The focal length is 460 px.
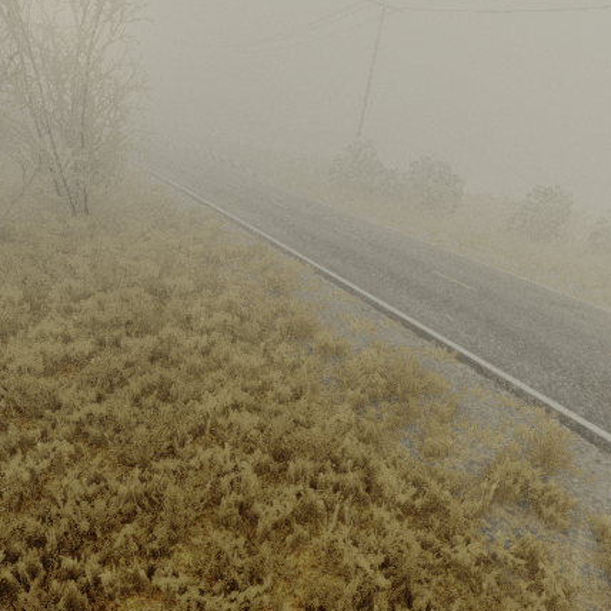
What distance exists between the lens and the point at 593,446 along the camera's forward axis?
25.4 feet

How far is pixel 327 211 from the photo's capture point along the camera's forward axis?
23976 millimetres

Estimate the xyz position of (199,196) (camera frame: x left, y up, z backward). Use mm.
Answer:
(5613, 5725, -23970)

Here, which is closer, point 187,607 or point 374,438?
point 187,607

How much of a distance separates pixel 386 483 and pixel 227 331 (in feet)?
17.1

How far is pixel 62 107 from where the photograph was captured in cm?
1532

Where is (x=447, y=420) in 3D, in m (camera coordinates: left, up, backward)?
(-2.39, -1.95, -7.78)

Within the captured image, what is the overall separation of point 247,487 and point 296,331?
4.66 metres

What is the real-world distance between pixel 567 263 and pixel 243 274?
14453mm

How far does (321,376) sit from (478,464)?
313cm

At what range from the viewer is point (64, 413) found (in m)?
6.47

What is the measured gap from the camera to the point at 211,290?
1190cm

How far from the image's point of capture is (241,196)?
25.0m

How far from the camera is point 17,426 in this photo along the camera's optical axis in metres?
6.49

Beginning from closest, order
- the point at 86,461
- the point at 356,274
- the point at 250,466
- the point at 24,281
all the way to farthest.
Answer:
the point at 250,466 < the point at 86,461 < the point at 24,281 < the point at 356,274

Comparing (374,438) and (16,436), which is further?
(374,438)

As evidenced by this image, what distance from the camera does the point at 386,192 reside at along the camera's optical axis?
30.2 m

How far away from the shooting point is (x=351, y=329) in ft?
35.0

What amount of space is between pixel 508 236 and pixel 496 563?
69.0ft

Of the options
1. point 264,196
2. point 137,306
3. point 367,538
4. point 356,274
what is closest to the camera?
point 367,538

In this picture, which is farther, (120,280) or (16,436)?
(120,280)

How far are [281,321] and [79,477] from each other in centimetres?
519
